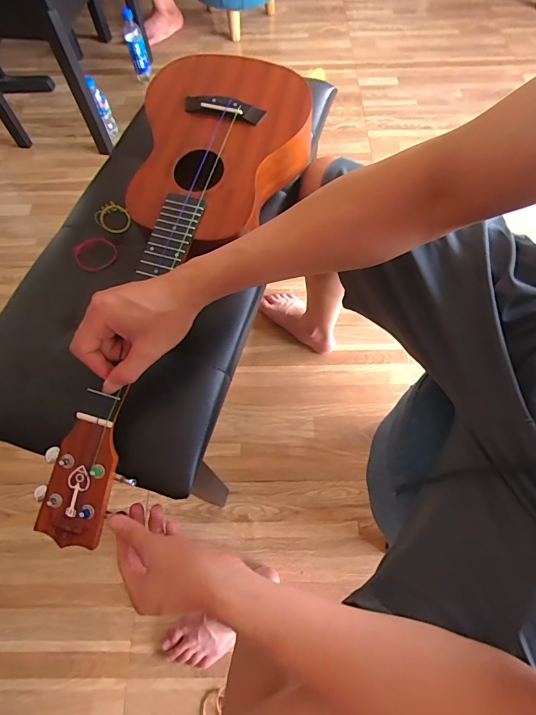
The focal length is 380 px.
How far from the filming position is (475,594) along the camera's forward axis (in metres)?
0.296

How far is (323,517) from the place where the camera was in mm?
810

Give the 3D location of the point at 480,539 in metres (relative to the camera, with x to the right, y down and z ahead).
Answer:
(0.181, 0.155, 0.326)

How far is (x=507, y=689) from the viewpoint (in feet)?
0.764

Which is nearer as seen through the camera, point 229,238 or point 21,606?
point 229,238

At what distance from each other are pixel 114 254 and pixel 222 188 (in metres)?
0.166

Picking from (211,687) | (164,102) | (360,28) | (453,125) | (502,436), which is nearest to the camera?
(502,436)

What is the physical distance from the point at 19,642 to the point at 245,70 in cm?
106.5

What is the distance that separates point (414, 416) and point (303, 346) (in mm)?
511

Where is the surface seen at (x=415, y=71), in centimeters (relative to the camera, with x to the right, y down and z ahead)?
(61.1, -118.7, 158.3)

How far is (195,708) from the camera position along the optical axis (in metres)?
0.693

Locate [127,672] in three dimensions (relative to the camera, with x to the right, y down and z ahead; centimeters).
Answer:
(-26.5, 59.5, 72.0)

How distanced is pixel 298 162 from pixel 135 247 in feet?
0.789

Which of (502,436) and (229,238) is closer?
(502,436)

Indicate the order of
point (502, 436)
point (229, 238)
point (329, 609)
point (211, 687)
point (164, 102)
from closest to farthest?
point (329, 609) → point (502, 436) → point (229, 238) → point (164, 102) → point (211, 687)

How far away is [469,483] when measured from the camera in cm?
37.2

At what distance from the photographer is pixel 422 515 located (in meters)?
0.401

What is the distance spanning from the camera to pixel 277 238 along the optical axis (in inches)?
13.31

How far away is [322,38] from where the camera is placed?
1.741 m

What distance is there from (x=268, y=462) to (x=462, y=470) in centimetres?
52.9

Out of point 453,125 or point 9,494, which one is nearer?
point 9,494

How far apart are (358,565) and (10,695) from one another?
70.6 centimetres

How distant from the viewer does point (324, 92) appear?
658 millimetres
